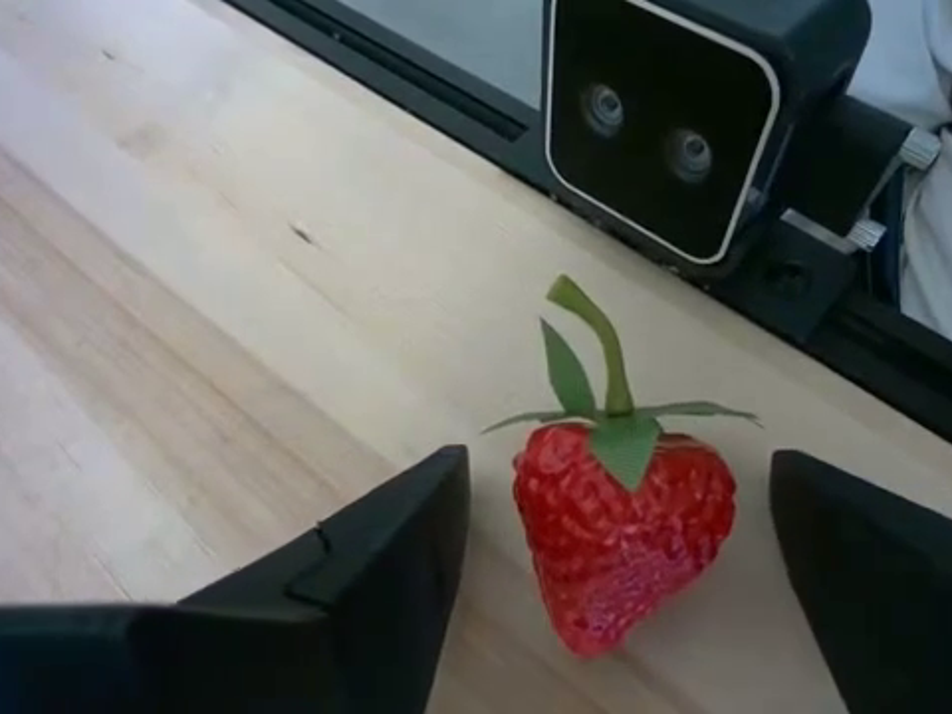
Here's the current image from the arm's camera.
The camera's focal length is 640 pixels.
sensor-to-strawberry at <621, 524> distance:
3.2 in
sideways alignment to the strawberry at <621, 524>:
0.1 in left
